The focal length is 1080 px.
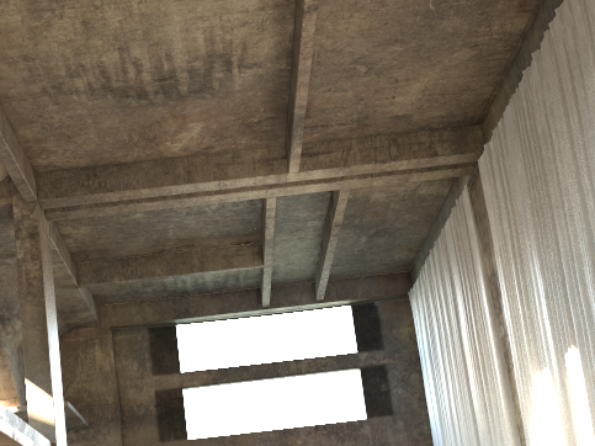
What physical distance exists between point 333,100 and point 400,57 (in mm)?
1588

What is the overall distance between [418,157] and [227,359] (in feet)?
127

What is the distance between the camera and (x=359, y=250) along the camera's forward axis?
87.1 ft

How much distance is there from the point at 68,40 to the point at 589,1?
697 centimetres

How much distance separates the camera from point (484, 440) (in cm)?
2136

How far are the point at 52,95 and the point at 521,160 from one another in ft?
24.1

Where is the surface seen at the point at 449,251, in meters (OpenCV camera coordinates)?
(3.20, 0.63, 23.15)

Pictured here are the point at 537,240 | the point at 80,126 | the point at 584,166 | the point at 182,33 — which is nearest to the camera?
the point at 584,166

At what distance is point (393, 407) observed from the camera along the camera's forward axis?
91.7ft

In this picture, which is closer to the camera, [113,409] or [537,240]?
[537,240]

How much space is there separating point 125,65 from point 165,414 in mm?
13421

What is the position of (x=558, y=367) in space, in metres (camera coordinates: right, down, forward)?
(3.89, 2.16, 16.15)

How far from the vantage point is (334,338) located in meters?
57.2

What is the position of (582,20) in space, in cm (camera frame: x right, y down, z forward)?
(358, -252, 1426)

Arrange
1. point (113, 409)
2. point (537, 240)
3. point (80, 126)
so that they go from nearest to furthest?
1. point (537, 240)
2. point (80, 126)
3. point (113, 409)

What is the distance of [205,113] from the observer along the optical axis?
18.3 metres

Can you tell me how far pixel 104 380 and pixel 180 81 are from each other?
12551mm

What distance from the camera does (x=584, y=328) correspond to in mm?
14977

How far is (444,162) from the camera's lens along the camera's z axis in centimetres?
2025

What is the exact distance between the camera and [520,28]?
670 inches

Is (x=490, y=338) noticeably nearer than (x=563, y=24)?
No

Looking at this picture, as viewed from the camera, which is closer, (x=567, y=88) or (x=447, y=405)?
(x=567, y=88)

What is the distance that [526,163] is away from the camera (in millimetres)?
17041
